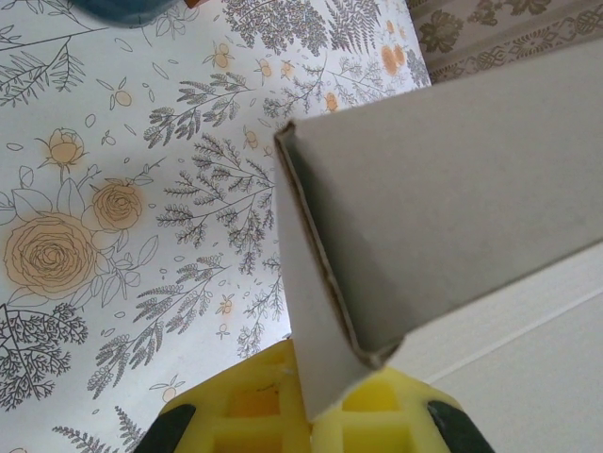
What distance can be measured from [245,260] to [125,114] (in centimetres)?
12.5

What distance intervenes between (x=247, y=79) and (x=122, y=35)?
0.325ft

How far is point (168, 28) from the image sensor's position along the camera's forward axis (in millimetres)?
245

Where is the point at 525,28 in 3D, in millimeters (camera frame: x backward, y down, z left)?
(-553, -302, -336)

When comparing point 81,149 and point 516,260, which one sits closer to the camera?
point 516,260

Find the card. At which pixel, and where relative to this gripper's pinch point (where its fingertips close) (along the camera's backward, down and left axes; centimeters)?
(452, 189), offset (3.8, -4.0, -2.1)

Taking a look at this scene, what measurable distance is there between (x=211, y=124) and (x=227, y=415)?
0.768ft

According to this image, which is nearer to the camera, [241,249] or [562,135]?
[562,135]

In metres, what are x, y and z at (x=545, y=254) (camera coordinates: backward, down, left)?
(-0.050, 0.004, -0.033)

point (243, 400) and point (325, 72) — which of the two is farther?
point (325, 72)

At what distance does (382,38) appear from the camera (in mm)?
494

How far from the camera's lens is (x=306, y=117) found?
1.140ft

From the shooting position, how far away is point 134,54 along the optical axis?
0.740ft

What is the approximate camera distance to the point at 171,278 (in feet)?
0.748

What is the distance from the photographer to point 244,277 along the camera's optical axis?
272 mm

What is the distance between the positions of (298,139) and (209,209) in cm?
20.4

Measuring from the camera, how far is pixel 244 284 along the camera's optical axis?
0.271 m

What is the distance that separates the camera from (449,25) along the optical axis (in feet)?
1.985
